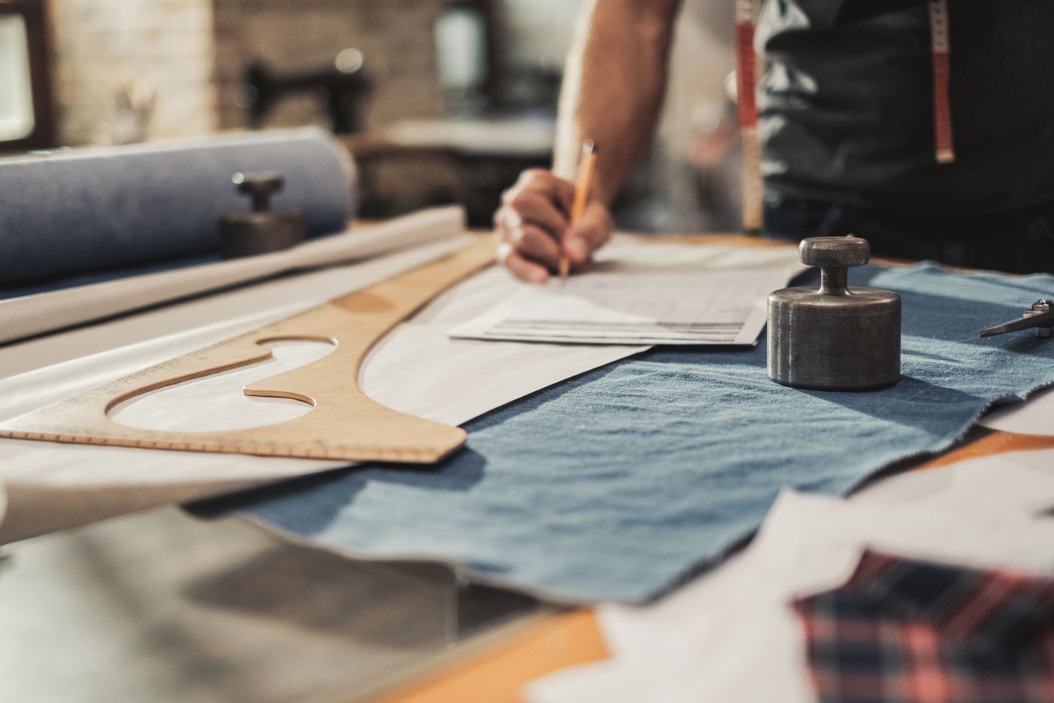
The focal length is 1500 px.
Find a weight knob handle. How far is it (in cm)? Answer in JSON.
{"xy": [834, 260], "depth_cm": 86.0}
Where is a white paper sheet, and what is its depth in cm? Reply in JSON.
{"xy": [646, 299], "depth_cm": 107.5}
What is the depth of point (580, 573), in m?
0.686
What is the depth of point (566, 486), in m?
0.756
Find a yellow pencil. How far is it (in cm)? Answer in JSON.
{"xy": [579, 196], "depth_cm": 120.9}
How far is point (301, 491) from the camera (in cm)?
76.5
